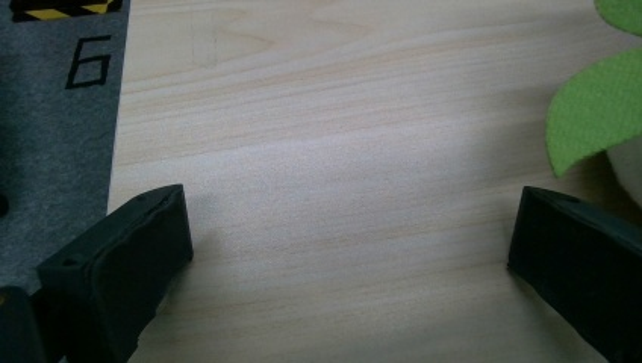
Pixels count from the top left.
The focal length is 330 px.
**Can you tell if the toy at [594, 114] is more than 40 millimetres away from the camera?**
Yes

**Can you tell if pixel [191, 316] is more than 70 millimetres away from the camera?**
Yes

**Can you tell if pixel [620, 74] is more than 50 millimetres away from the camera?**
Yes

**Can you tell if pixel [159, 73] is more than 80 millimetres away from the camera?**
Yes

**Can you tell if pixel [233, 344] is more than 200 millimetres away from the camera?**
No

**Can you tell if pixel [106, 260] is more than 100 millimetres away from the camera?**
No

